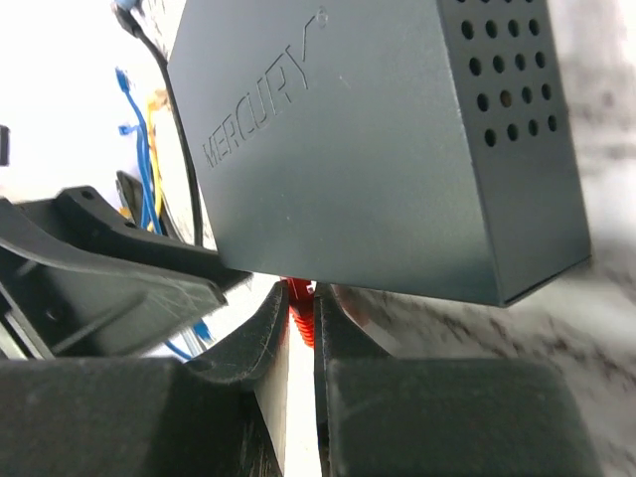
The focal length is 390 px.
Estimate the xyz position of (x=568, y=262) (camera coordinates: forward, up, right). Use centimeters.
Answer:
(6.1, -0.3, 3.9)

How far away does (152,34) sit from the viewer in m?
0.30

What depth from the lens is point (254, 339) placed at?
90mm

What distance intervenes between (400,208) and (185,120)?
0.425 ft

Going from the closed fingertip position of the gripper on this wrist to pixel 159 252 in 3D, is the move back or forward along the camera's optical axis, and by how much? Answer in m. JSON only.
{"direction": "forward", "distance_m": 0.058}

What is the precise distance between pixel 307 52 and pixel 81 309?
16.6 cm

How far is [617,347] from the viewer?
0.221 ft

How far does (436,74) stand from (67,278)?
0.19 metres

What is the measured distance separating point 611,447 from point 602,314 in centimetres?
2.7

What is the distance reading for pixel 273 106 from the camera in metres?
0.10

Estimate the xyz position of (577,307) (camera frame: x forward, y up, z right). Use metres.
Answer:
(0.072, -0.012, 0.048)

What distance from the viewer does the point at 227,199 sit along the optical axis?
15.0cm

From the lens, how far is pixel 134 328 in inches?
7.06

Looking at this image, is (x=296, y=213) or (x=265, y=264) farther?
(x=265, y=264)

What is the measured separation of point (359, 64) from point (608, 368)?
7.0cm

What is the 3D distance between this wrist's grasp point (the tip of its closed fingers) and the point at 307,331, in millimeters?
15

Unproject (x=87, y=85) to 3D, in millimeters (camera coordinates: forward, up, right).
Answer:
(557, 223, -336)

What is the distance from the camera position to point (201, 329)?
1.395ft

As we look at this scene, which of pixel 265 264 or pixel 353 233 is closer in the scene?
pixel 353 233

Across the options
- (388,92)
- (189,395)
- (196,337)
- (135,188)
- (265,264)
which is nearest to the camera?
(189,395)

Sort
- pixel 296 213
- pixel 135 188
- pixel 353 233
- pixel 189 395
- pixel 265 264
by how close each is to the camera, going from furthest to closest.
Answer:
1. pixel 135 188
2. pixel 265 264
3. pixel 296 213
4. pixel 353 233
5. pixel 189 395

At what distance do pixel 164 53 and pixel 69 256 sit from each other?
18.0 centimetres

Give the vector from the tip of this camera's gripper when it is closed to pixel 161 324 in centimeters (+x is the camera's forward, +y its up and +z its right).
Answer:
(2.8, -1.9, -6.6)

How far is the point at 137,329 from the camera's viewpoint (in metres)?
0.18

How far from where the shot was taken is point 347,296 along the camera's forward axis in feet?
0.48

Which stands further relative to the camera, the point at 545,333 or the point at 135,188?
the point at 135,188

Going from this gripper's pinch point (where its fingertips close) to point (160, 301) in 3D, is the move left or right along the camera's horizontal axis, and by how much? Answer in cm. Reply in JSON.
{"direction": "left", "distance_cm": 6.6}
